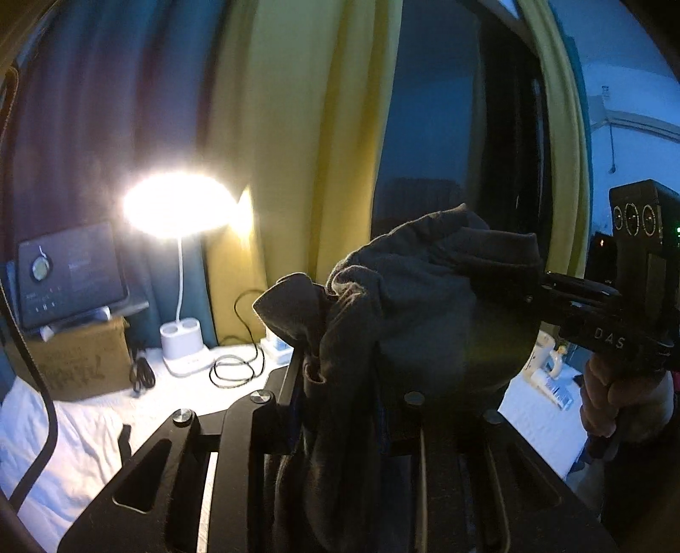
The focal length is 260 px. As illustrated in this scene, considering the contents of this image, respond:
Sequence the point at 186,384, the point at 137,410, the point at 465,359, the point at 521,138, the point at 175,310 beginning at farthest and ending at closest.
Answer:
the point at 521,138, the point at 175,310, the point at 186,384, the point at 137,410, the point at 465,359

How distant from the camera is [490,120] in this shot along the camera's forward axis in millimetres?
813

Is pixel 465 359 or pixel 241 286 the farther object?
pixel 241 286

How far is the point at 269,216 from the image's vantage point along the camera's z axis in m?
0.464

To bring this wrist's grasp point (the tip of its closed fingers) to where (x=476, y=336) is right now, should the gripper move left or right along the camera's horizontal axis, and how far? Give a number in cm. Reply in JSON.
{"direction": "right", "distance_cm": 7.3}

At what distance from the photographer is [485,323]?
0.123 metres

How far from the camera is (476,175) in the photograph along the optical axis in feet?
2.682

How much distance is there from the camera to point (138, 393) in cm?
34.5

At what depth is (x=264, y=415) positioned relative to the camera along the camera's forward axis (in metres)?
0.072

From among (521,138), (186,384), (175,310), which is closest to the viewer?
(186,384)

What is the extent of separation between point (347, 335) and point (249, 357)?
49.3 centimetres

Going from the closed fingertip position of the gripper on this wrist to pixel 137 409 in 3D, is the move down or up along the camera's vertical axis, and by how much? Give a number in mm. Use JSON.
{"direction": "down", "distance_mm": 181}

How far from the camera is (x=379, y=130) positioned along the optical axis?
427mm

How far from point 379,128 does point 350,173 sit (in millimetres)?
109

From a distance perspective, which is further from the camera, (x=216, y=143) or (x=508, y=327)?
(x=216, y=143)

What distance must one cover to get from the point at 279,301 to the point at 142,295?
1.514ft

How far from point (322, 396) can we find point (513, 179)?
119.9cm

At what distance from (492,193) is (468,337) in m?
1.053

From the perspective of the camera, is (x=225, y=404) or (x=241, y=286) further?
(x=241, y=286)

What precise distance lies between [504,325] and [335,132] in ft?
1.541

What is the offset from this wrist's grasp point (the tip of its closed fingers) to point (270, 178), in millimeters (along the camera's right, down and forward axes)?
(-120, -222, 300)

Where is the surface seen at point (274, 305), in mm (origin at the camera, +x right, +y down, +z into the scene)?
(-27, 9, 107)

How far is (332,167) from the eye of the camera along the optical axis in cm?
48.8

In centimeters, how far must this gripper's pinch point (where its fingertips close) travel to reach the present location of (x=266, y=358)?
44.5

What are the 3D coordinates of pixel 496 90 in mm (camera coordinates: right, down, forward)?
(698, -850, 753)

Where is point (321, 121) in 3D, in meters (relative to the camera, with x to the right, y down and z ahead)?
(-0.033, -0.321, 0.445)

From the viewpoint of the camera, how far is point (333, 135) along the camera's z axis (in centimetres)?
45.8
